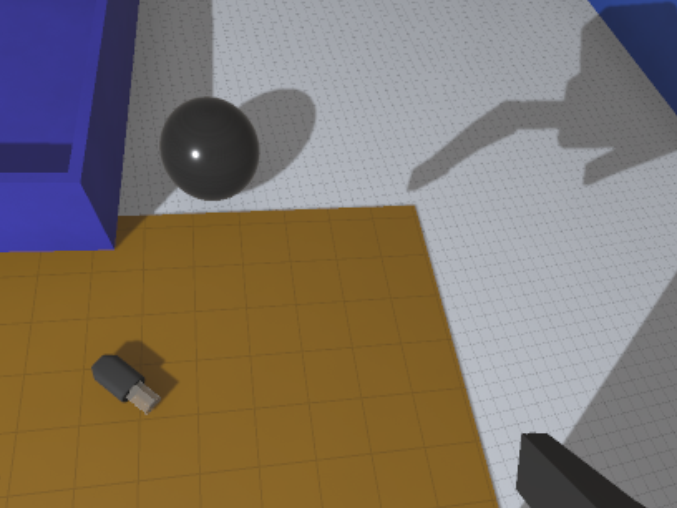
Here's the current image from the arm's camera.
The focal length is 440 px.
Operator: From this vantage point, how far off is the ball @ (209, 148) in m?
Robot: Approximately 0.274 m.
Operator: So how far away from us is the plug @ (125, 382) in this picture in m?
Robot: Close to 0.234 m.
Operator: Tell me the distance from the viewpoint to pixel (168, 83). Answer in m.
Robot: Somewhere near 0.382 m.
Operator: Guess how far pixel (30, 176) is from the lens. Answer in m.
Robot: Pixel (30, 176) sits about 0.230 m away.
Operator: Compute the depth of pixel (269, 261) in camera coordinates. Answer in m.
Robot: Somewhere near 0.308 m.
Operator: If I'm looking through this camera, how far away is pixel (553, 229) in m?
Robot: 0.372 m.
